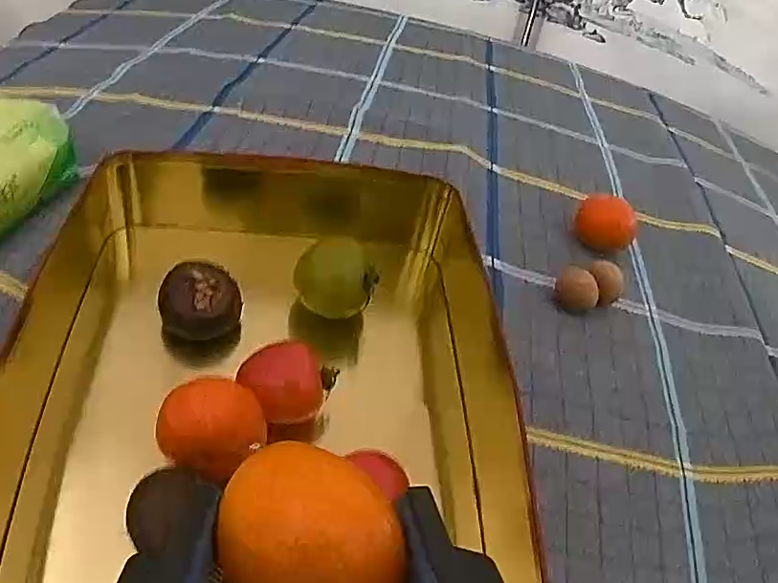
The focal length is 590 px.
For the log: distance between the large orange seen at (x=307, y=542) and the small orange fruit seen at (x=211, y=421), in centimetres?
About 10.4 cm, straight-line.
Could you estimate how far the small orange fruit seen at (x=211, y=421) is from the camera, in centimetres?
Around 19.2 cm.
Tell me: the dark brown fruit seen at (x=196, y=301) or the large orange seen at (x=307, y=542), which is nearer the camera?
The large orange is closer.
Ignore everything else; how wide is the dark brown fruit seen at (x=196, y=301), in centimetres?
Approximately 3.6 cm.
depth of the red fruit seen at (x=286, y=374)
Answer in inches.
It's roughly 8.5 in from the lens.
